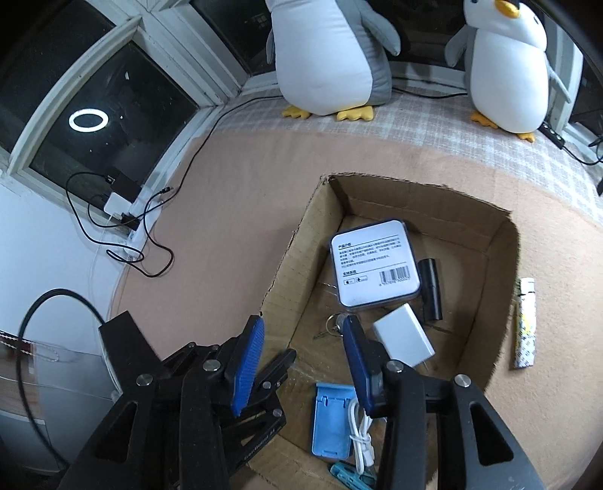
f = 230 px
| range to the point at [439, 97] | 24.3 centimetres. |
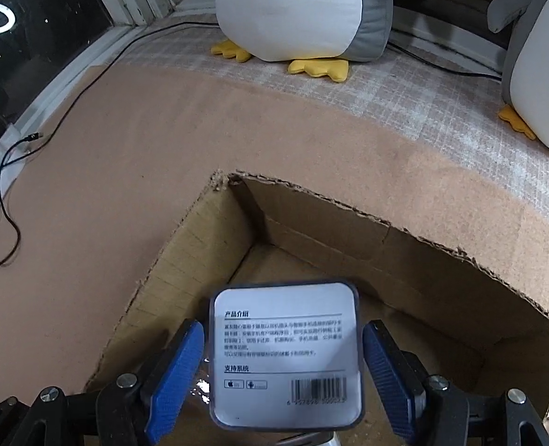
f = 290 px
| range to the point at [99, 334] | 16.5 centimetres. |
